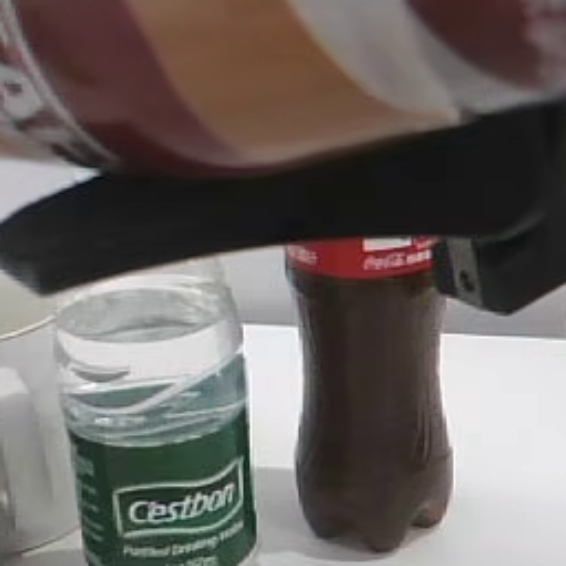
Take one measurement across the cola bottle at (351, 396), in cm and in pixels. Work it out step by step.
True size ~ 5.2 cm
Opposite edges: (303, 399), (440, 393)
Size in pixels = sqrt((440 - 303)**2 + (399 - 393)**2) = 137 px
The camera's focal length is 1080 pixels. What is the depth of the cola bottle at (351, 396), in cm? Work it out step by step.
Depth = focal length * true size / size in pixels = 1080 * 5.2 / 137 = 41.0 cm
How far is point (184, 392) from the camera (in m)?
0.34
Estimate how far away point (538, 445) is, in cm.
48.8
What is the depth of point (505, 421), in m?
0.51
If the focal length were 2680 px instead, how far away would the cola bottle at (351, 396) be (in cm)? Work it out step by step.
Depth = focal length * true size / size in pixels = 2680 * 5.2 / 137 = 101.7 cm
